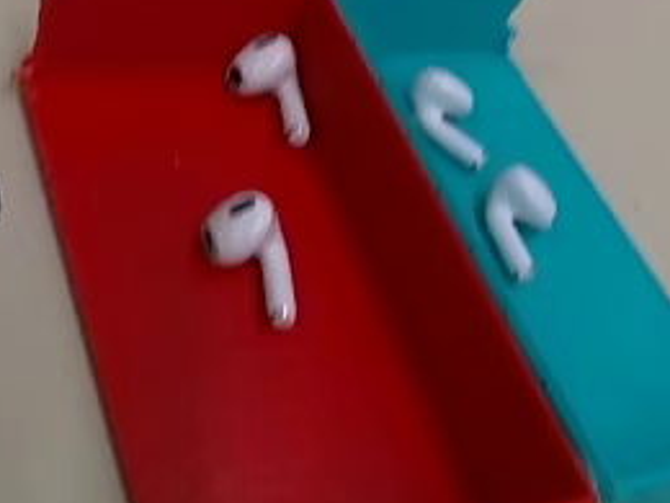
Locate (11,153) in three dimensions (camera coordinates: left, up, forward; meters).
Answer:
(0.078, 0.024, 0.241)

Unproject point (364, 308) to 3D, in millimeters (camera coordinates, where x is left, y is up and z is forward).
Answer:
(-7, -13, 244)

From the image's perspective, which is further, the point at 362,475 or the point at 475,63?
the point at 475,63

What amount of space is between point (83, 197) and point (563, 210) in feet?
0.427

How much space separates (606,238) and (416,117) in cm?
6.1

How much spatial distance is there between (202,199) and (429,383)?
0.228ft

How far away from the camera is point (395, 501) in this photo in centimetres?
21.5

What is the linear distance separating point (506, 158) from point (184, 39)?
3.81 inches

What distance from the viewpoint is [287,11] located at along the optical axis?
263 millimetres

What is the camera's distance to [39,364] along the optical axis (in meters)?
0.211

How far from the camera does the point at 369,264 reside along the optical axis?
249mm

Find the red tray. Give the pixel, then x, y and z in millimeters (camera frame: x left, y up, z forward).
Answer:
[356, 452], at (-5, -42, 220)

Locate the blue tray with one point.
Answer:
(642, 375)

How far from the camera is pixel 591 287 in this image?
0.878ft

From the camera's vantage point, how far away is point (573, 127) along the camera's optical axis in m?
0.308

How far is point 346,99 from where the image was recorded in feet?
0.831

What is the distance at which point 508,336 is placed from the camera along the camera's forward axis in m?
0.212
